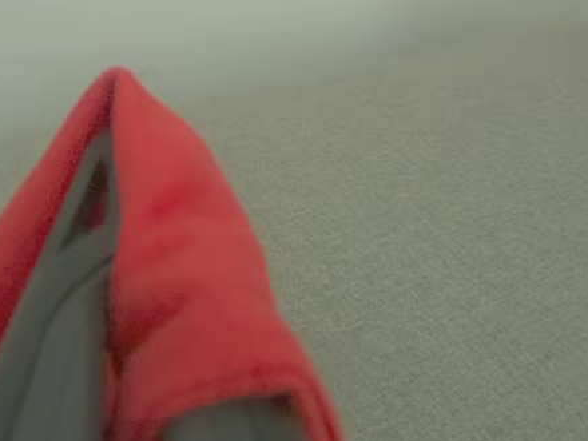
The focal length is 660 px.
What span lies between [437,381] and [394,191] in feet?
0.393

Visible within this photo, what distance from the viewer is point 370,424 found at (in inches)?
11.10

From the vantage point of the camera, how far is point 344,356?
0.303 metres

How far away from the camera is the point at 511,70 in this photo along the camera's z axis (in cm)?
52.5

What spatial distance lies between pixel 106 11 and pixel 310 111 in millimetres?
263

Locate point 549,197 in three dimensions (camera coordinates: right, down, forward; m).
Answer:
(0.136, -0.014, 0.416)

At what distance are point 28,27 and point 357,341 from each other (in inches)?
16.82

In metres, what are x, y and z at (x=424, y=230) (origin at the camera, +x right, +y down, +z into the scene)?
(0.064, 0.004, 0.374)

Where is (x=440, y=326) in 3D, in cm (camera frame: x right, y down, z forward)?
(6.2, 4.6, 32.7)

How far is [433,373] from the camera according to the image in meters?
0.307

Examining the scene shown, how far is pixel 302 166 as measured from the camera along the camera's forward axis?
395 millimetres

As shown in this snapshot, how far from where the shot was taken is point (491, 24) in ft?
2.743

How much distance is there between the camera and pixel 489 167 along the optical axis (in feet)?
1.402

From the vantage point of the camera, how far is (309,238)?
35.1 centimetres

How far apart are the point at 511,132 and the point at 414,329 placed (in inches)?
7.44

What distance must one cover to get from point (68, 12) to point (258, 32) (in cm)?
20.6

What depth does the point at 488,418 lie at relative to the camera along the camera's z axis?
298 millimetres
